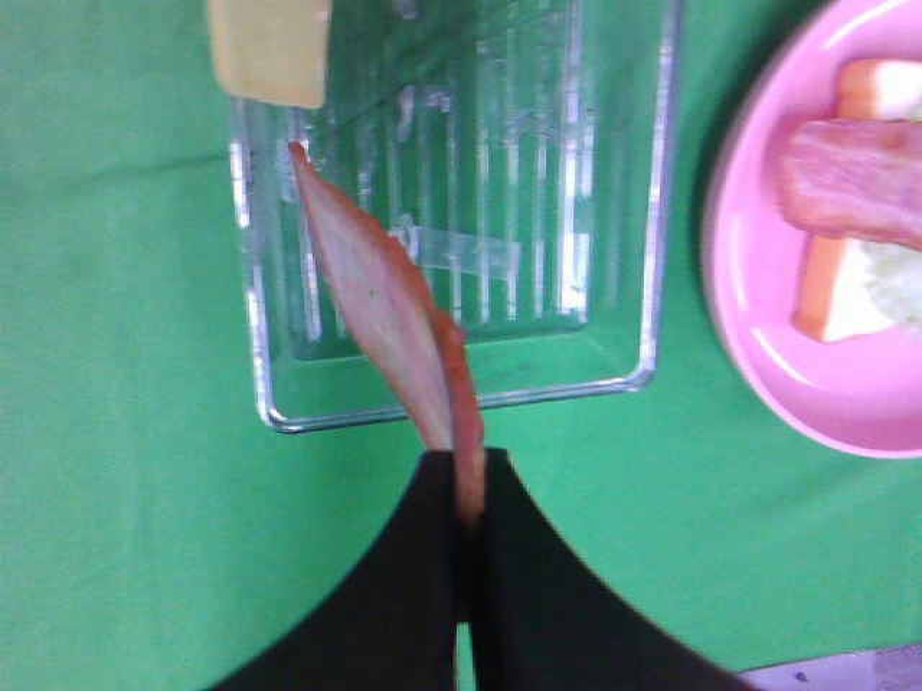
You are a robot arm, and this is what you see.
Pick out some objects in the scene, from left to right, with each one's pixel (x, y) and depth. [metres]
- clear plastic tray: [520, 153], 0.265 m
- bread slice: [834, 304], 0.285 m
- pink plate: [860, 395], 0.317 m

